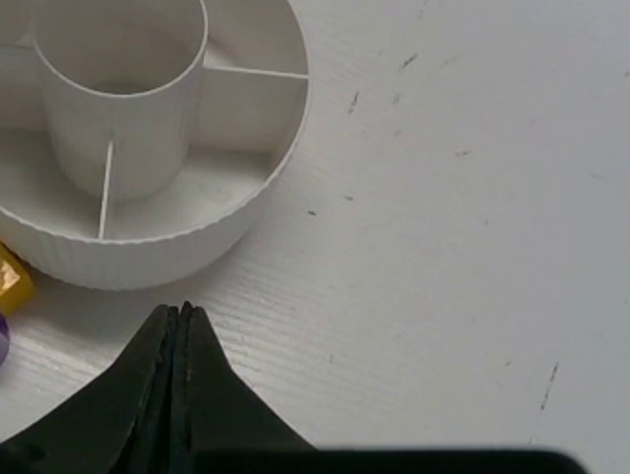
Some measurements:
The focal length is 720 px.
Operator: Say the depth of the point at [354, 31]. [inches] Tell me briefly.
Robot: From the lens, the point at [354, 31] is about 16.0in away.
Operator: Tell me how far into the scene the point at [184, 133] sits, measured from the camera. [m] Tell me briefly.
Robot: The camera is separated from the point at [184, 133] by 0.287m.
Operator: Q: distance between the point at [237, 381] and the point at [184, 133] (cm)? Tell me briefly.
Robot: distance from the point at [237, 381] to the point at [184, 133] is roughly 20.0cm
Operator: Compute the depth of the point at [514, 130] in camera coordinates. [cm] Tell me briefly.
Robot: Along the camera's viewing axis, the point at [514, 130] is 41.2cm out.
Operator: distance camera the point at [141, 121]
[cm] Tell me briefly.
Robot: The point at [141, 121] lies at roughly 24.7cm from the camera.
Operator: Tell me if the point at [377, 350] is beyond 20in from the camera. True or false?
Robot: false
